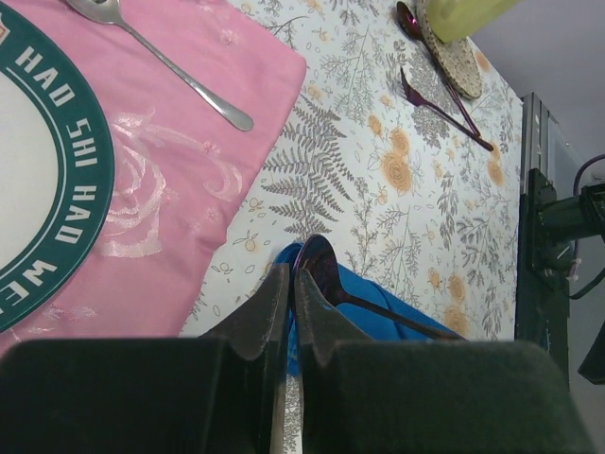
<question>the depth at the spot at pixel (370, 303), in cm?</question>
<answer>Around 28.8cm.</answer>
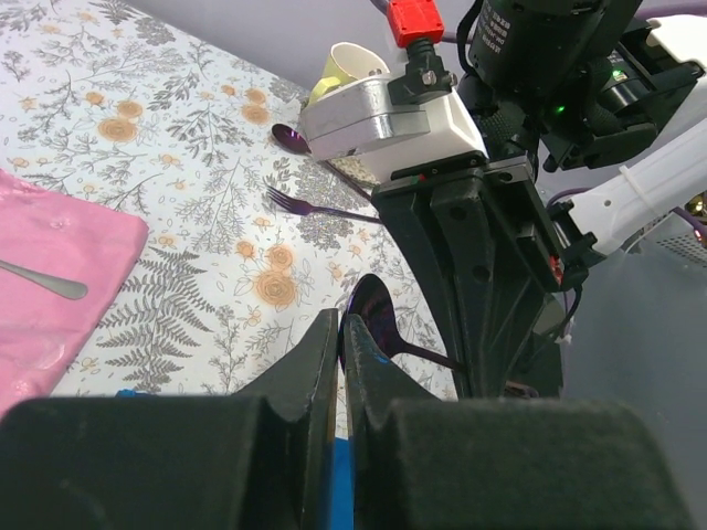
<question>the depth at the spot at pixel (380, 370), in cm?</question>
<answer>Around 9.1cm.</answer>
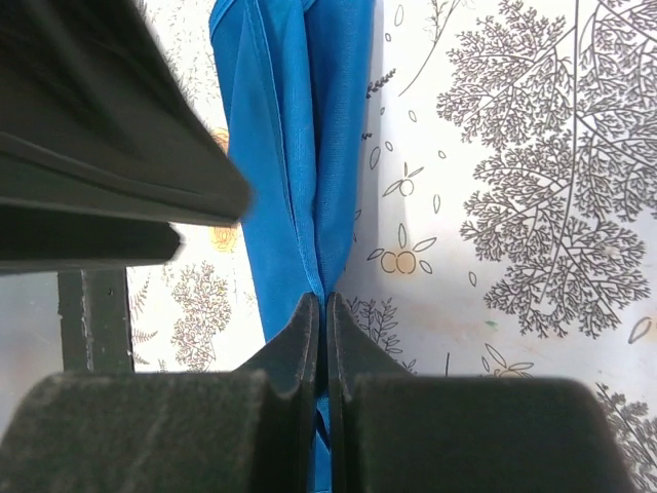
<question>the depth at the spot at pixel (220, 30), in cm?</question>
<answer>Around 19.9cm.</answer>
